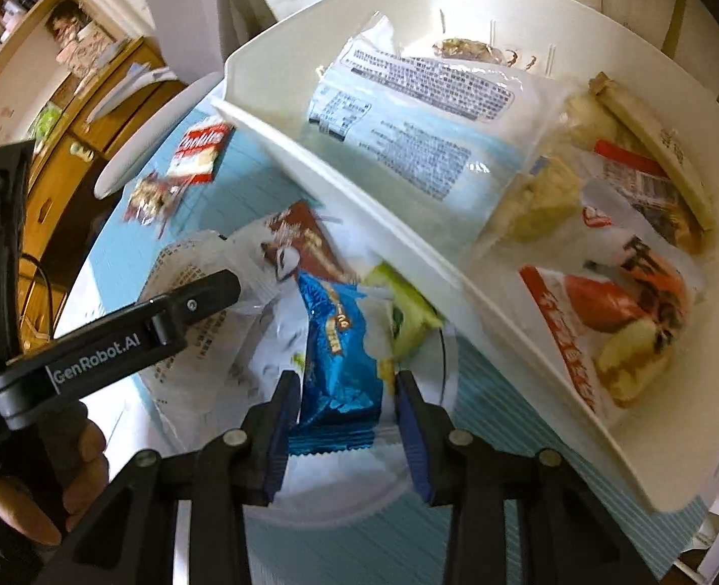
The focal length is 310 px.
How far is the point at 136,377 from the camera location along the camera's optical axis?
0.202m

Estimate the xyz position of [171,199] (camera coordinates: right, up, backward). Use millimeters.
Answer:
(-164, 82, -225)

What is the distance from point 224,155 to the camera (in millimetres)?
237

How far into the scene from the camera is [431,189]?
13.6 centimetres

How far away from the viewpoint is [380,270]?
16.9 centimetres

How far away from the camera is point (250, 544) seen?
0.475 feet

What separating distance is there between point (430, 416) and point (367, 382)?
27 millimetres

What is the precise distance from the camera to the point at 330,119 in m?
0.157

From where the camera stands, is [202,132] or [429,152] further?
[202,132]

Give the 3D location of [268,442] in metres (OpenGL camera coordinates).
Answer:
(-0.024, -0.040, -0.073)

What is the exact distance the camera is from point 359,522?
138 millimetres

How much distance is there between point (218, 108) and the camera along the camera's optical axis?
0.425 ft

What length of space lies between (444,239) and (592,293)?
70mm

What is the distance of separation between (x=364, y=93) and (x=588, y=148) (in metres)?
0.134

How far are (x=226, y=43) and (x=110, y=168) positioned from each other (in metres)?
0.258

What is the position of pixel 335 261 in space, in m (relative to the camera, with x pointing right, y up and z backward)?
(-0.014, 0.018, -0.178)

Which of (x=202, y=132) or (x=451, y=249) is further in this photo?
(x=202, y=132)

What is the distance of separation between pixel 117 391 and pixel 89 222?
134.8 centimetres

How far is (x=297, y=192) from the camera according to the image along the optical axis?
0.670ft

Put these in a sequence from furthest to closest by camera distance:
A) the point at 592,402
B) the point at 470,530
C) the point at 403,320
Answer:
1. the point at 403,320
2. the point at 592,402
3. the point at 470,530

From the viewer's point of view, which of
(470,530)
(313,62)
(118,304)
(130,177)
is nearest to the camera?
(470,530)

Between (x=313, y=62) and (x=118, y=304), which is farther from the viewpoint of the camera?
(x=118, y=304)

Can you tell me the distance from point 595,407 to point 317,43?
279 mm
